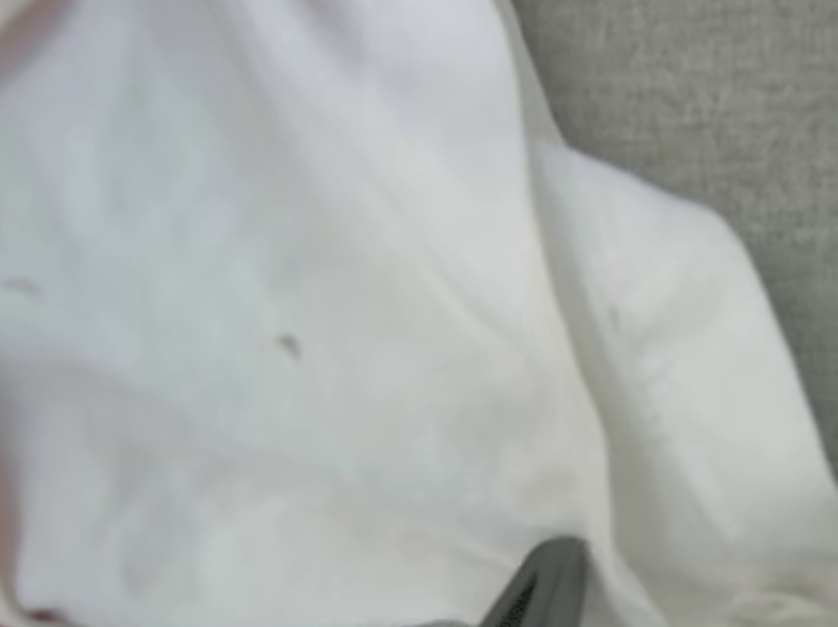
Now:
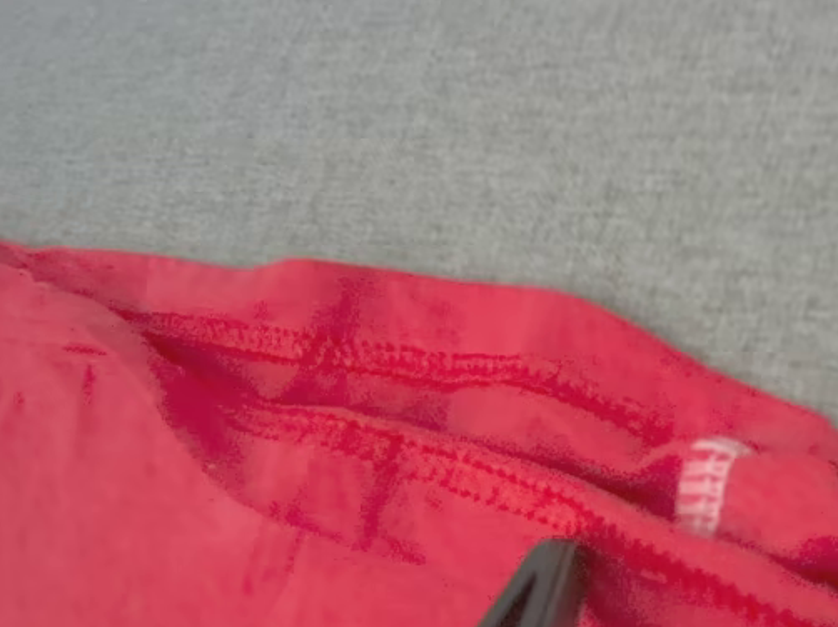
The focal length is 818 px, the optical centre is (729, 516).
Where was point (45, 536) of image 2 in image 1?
out of view
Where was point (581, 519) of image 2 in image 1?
moved
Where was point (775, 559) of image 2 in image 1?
moved
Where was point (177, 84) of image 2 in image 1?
out of view
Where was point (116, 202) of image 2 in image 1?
out of view
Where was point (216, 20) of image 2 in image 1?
out of view
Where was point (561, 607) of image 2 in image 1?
on the gripper
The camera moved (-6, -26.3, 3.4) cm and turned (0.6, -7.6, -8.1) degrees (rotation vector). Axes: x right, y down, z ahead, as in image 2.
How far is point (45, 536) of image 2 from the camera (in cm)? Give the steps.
Same point in image 1: out of view, so can't triangulate
Depth ≈ 16.0 cm
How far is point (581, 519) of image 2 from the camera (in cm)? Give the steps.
Same point in image 1: it moved, so can't triangulate
Depth ≈ 10.8 cm
